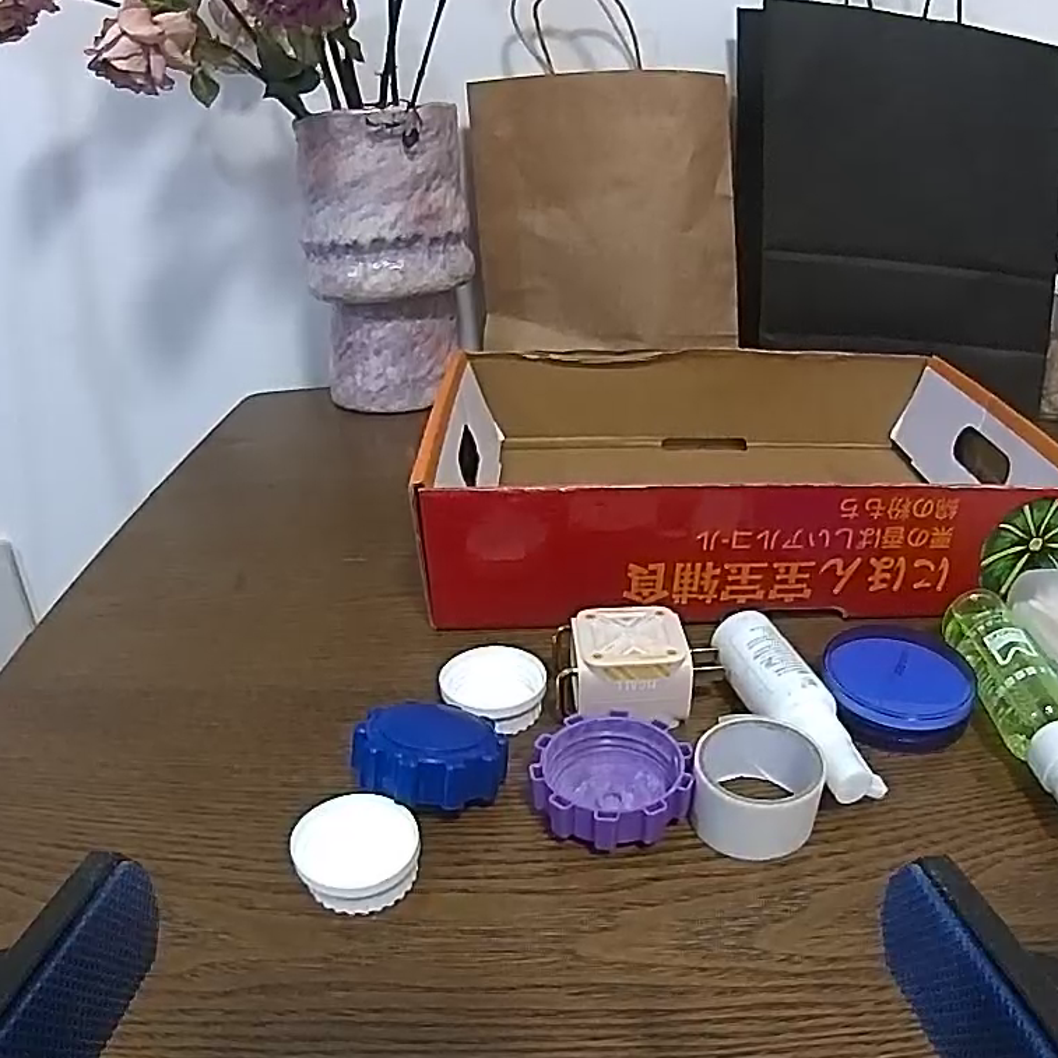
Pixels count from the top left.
> I'd like to know the width of the dark blue lid @ (440, 758). [m]
0.051 meters
